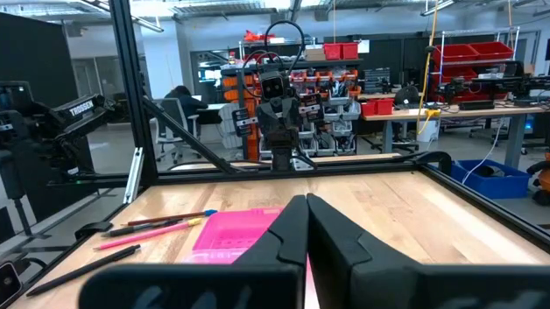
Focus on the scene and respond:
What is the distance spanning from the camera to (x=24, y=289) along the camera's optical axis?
0.377m

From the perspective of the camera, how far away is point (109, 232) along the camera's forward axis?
51.9 cm

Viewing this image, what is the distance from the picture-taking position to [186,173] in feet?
2.612

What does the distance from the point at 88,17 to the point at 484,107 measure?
5266 mm

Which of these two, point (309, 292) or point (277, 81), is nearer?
point (309, 292)

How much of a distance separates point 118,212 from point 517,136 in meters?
3.127

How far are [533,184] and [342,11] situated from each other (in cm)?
343.6

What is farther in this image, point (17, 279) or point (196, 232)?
point (196, 232)

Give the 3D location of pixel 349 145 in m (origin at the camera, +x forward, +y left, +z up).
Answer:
(2.253, -0.587, 0.069)

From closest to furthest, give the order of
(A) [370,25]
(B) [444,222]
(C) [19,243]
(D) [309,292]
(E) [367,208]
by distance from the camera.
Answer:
(D) [309,292] → (B) [444,222] → (E) [367,208] → (C) [19,243] → (A) [370,25]

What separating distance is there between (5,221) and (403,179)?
8.316ft

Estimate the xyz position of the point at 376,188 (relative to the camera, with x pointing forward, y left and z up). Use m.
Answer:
(0.649, -0.232, -0.078)

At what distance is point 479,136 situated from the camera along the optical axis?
3779 millimetres

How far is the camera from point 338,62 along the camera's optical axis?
212.1cm

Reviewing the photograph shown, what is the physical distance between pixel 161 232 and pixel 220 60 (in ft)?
15.038

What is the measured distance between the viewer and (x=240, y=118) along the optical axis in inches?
23.62

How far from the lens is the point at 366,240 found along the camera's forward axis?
2.71 inches

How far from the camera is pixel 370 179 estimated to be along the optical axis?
2.315 ft

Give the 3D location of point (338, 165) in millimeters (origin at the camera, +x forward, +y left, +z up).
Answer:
(787, -176, -32)

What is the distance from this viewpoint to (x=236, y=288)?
0.036 metres

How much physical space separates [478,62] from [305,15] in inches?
98.30

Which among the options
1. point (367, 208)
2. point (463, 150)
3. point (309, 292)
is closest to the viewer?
point (309, 292)

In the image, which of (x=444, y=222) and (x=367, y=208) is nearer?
(x=444, y=222)
